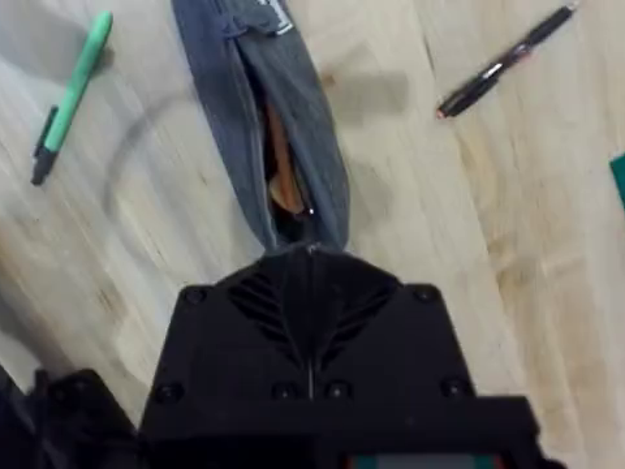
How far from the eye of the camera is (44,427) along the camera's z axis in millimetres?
432

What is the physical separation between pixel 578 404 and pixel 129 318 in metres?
0.481

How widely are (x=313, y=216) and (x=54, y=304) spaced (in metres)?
0.241

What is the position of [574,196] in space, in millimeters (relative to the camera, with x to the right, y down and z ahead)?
(243, -36, 444)

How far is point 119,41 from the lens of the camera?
35.2 cm

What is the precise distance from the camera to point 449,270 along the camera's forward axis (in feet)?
1.485

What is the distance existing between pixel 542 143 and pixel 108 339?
426mm

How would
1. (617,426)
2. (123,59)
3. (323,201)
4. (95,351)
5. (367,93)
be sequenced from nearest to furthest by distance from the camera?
(323,201)
(123,59)
(367,93)
(95,351)
(617,426)

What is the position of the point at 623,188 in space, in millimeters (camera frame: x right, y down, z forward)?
(289, -43, 445)

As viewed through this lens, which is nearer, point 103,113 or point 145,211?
point 103,113

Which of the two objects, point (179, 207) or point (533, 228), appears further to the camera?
point (533, 228)

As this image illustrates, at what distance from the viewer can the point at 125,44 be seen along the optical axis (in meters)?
0.354

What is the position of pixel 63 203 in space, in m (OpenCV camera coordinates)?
(-0.204, -0.025, 0.386)

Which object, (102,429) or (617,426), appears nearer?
(102,429)

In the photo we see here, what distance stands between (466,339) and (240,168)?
0.289m

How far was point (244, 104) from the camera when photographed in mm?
296

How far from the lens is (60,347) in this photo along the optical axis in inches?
16.84

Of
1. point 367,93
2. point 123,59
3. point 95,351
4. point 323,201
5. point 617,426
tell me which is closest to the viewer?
point 323,201

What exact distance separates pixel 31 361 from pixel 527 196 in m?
0.475

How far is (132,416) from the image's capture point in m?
0.461

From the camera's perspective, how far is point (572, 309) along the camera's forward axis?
0.486m

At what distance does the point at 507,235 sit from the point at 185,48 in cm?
32.3

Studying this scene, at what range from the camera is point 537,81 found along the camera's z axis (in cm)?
40.4
